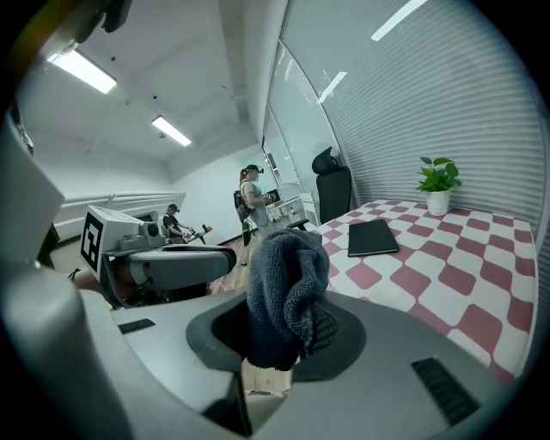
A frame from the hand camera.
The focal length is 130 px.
Q: How far is the cloth located at (287, 284) from me, looking through this camera? I need it in m. Tell me briefly.
A: Around 0.08 m.
Q: how far the cloth located at (287, 284) from the spot at (369, 137)
I need it in m. Tell me briefly.
A: Roughly 0.91 m.
Q: Please report the distance between the lens and the spot at (251, 134). I need it in m. Answer in a sentence.
A: It's about 3.43 m away.
Q: Not the pixel distance, the real one: how far is the spot at (198, 150) from the spot at (244, 134)? I need it in m. Tell me briefly.
A: Close to 1.46 m.
Q: As seen in the photo, which lies farther from the camera: the spot at (202, 116) or the spot at (198, 150)? Answer in a sentence.
A: My answer is the spot at (198, 150).
Q: Tell me the distance from the camera to the spot at (244, 134). I need it in m. Answer in a sentence.
A: The depth is 3.40 m.
Q: Could you check if the spot at (279, 212) is closer to the camera than 5.1 m?
A: Yes
